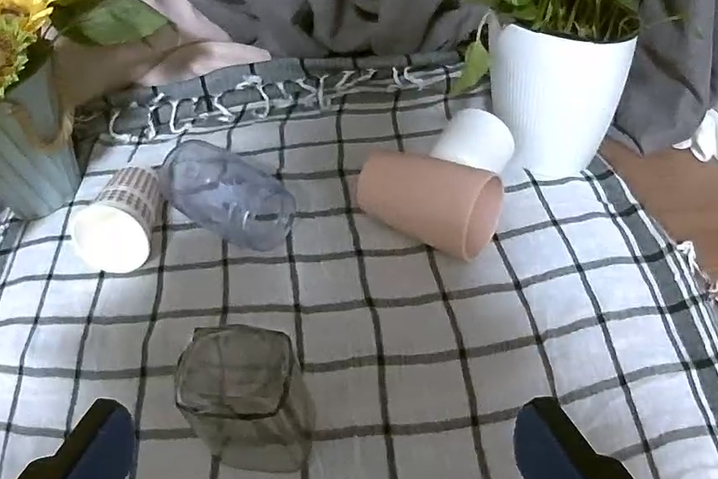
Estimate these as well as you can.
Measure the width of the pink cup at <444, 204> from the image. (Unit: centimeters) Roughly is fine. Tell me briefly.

The pink cup at <444, 204> measures 6 centimetres across.

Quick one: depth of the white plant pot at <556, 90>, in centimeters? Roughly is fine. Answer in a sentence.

In camera coordinates, the white plant pot at <556, 90> has a depth of 39 centimetres.

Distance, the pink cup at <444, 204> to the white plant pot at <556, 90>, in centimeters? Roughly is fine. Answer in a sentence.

Measured point to point, the pink cup at <444, 204> and the white plant pot at <556, 90> are 15 centimetres apart.

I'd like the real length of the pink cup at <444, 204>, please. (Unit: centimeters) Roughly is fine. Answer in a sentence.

Measured end to end, the pink cup at <444, 204> is approximately 12 centimetres.

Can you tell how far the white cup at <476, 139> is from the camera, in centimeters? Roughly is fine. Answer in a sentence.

By my estimate, the white cup at <476, 139> is 42 centimetres from the camera.

